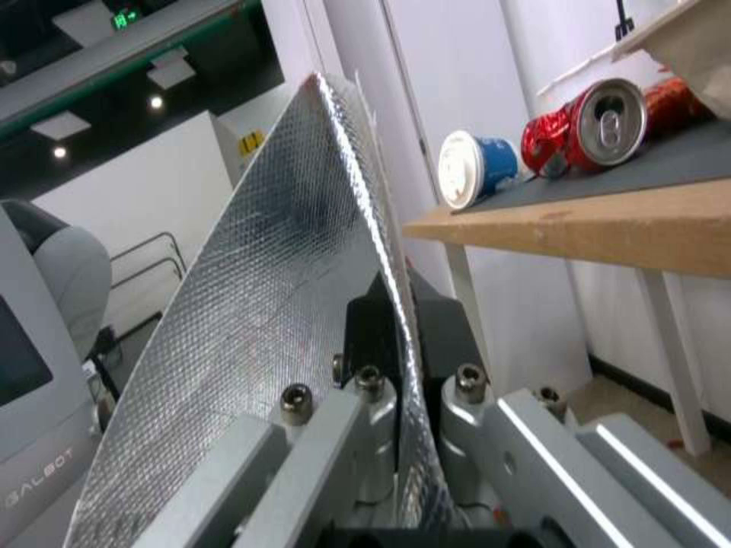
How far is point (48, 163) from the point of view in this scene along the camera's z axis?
4875mm

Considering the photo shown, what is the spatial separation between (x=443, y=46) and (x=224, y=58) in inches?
188.37

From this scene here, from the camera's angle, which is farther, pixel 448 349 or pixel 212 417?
pixel 212 417

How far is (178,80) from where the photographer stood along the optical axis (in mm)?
5016

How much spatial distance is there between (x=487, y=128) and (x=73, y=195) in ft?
10.86

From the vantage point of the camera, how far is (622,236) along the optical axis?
183mm

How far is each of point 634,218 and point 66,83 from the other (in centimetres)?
476.6

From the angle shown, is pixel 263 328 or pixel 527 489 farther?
pixel 263 328

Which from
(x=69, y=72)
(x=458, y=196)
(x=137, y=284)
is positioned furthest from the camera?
(x=69, y=72)

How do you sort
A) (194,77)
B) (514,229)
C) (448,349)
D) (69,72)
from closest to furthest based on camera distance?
(448,349), (514,229), (69,72), (194,77)

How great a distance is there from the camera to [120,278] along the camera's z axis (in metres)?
2.96

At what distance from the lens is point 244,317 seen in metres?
0.16

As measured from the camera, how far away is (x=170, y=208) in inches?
120.66

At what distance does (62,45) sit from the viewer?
365.2 centimetres

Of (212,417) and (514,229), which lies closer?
(212,417)

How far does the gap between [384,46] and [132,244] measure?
2.67m

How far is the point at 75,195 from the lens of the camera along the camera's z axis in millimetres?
3025

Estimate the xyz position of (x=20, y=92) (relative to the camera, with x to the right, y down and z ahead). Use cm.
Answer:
(-329.6, -134.5, 354.5)

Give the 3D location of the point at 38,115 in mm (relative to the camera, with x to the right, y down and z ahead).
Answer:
(-3290, -1240, 3720)

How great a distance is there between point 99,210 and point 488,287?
123.86 inches

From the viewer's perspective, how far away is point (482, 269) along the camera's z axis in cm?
134.2

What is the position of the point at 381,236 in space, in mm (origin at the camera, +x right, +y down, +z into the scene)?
(5, -9, 109)

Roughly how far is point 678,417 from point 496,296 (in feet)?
1.85
